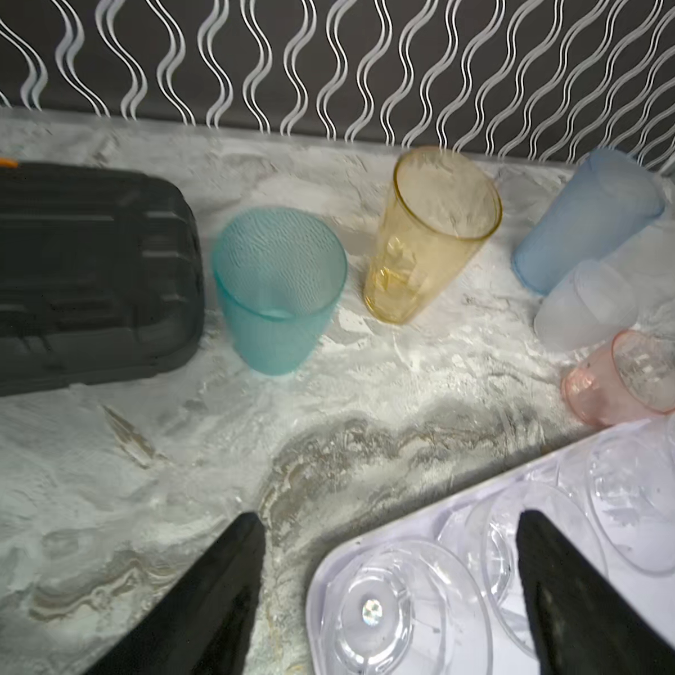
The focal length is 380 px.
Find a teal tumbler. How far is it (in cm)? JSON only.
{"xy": [279, 263], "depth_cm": 27.3}
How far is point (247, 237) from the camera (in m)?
0.247
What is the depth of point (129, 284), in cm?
24.1
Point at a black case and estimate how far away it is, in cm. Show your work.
Location: (32, 270)
Edges: (32, 163), (32, 390)
Size in pixels = 390 - 163 = 227 px
True size: about 14.3 cm
Depth = focal length * true size / size in pixels = 380 * 14.3 / 227 = 23.9 cm
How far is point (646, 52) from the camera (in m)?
0.512
